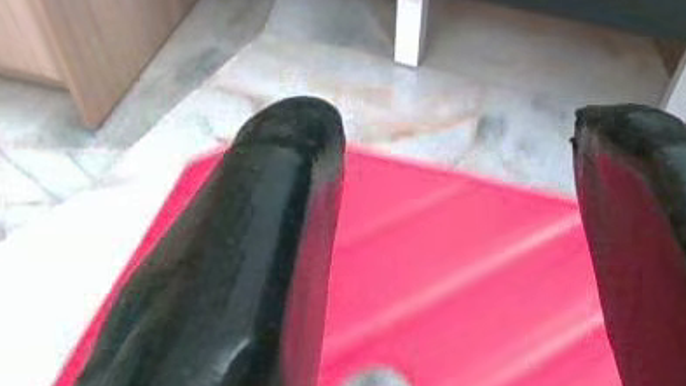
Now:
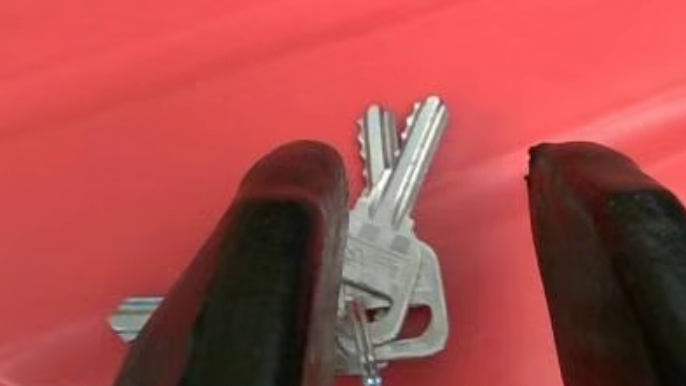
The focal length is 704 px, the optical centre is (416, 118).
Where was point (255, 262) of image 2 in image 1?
on the gripper
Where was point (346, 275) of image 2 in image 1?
out of view
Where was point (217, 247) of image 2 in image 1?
on the gripper
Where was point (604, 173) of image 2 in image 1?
on the gripper
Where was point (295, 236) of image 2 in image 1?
on the gripper
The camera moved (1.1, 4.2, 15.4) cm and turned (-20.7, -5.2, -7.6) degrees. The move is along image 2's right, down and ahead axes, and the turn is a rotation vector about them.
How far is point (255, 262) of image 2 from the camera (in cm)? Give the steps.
Same point in image 1: it moves with the camera, so can't triangulate
Depth by eye ≈ 6.5 cm
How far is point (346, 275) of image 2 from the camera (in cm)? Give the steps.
Same point in image 1: out of view, so can't triangulate
Depth by eye ≈ 11.5 cm
